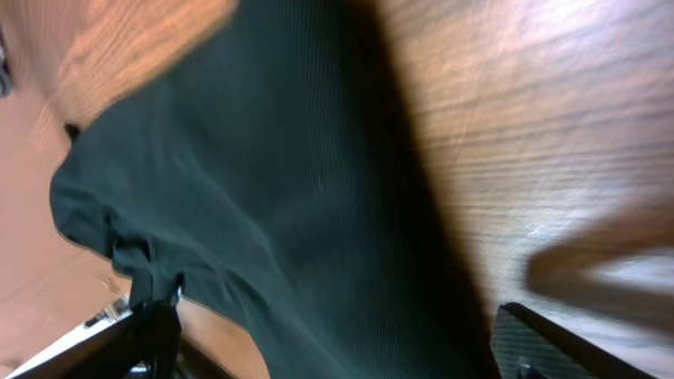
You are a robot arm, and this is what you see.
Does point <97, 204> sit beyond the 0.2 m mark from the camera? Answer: Yep
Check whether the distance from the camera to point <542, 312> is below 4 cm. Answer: Nope
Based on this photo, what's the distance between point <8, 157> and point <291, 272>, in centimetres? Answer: Roughly 99.3 cm
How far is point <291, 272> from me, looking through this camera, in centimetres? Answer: Roughly 12.7 cm
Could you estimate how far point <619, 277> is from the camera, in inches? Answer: Roughly 3.3 in
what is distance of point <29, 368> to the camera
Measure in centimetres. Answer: Roughly 80.6 cm
